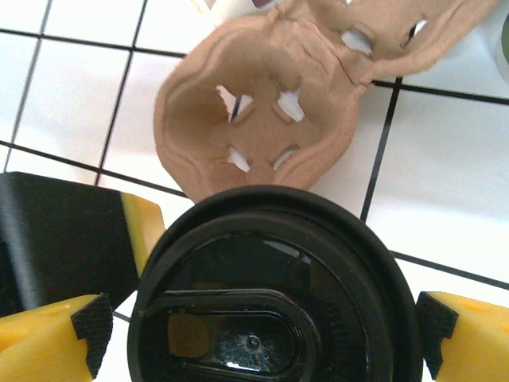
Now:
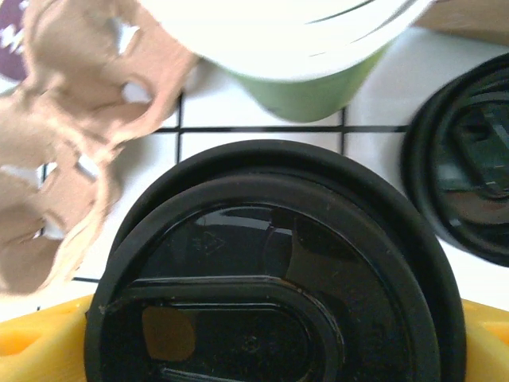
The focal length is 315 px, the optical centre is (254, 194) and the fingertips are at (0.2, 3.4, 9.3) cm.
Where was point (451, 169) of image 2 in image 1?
out of view
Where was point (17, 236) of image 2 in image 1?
[216, 157]
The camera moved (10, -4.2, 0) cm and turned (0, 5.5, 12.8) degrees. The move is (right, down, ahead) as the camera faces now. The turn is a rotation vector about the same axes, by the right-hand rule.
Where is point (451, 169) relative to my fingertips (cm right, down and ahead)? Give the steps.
In image 1: out of view, so can't triangulate
Depth by eye ≈ 16.0 cm
Right of the camera = (x - centre x) · depth / focal length = (451 - 254) · 16.0 / 315 = 10.0 cm
Down from the camera = (y - centre y) · depth / focal length = (169 - 194) · 16.0 / 315 = -1.3 cm
From the fingertips = (right, down, depth) - fingertips = (10.0, -1.3, 16.0) - (0.2, 3.4, 9.3) = (9.8, -4.7, 6.7) cm
If I closed now, would that point be between the fingertips? no
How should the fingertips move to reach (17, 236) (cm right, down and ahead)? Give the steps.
In image 1: (216, 157)
Lens distortion: small
Without the rotation = (216, 157) rotated by (0, -5.5, -12.8) degrees = (178, 169)
Shift in x = 178 - 17 = 161 px
Pixels from centre = 178 - 254 = -76 px
Depth = (focal length · move right - pixels from centre · move ahead) / shift = (315 · 10 - (-76) · 0) / 161 = (3150 - 0) / 161 = 3150 / 161 = 19.6 cm
Right of the camera ≈ -14.9 cm
Down from the camera ≈ 2.7 cm
From the fingertips = (right, down, depth) - fingertips = (-14.9, 2.7, 19.6) - (0.2, 3.4, 9.3) = (-15.1, -0.7, 10.3) cm
If I closed now, would that point be between the fingertips? no
